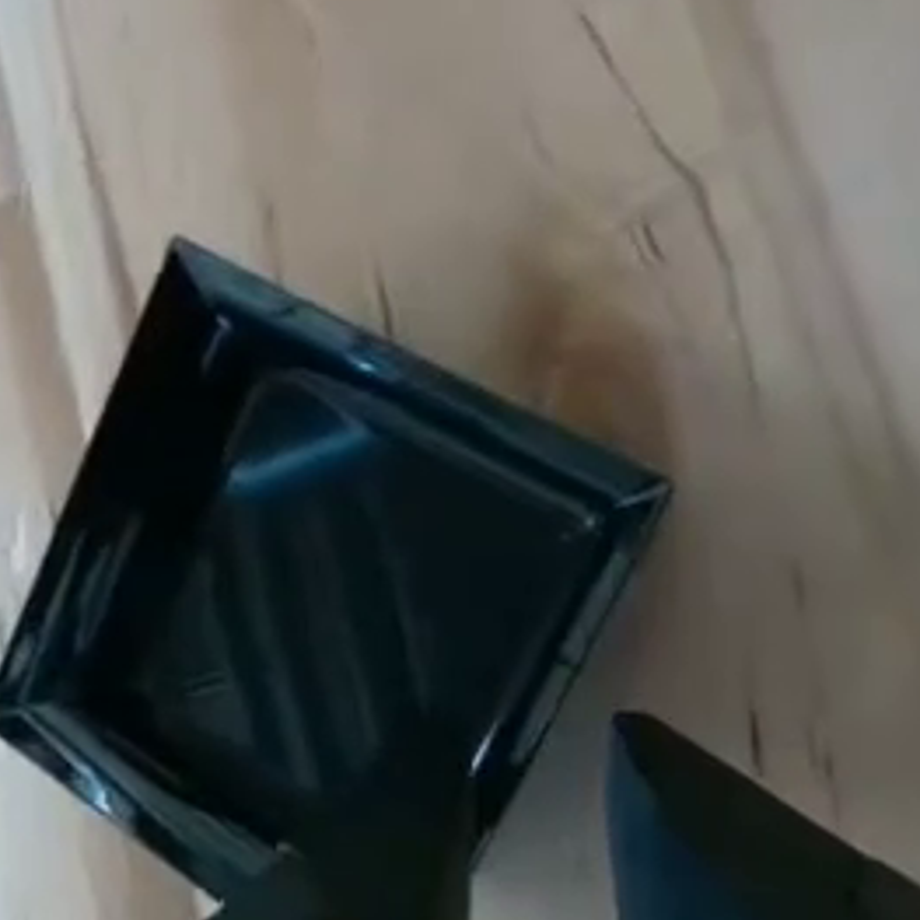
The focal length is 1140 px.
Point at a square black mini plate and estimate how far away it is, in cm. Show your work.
Location: (348, 547)
Opposite edges: (174, 861), (424, 361)
Size in the image = √((424 - 174)² + (861 - 361)²) = 559 px
Actual size ≈ 5.6 cm
Distance from the camera = focal length × actual size / size in the image = 1140 × 5.6 / 559 = 11.4 cm
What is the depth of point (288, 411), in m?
0.121
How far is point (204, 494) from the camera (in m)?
0.125
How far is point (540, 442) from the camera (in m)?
0.108
